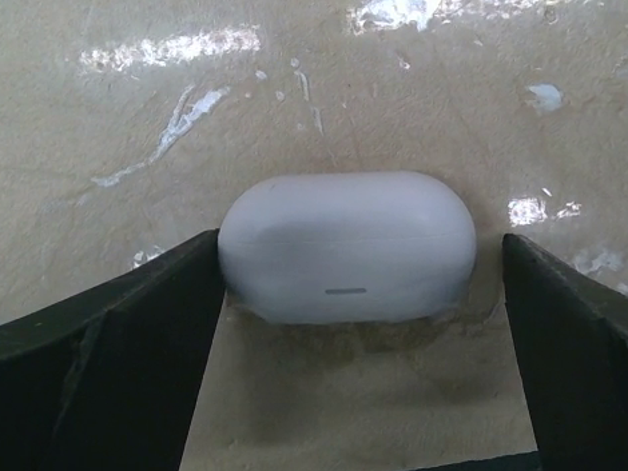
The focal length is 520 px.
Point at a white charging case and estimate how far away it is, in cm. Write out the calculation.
Position in the image: (346, 236)
Endpoints: (218, 250), (476, 245)
Apparent span = √((476 - 218)² + (250 - 245)²) = 258 px
True span ≈ 6.6 cm
Depth = focal length × true span / apparent span = 520 × 6.6 / 258 = 13.3 cm
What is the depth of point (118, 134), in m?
0.148
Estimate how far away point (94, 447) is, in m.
0.081
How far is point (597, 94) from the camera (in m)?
0.148
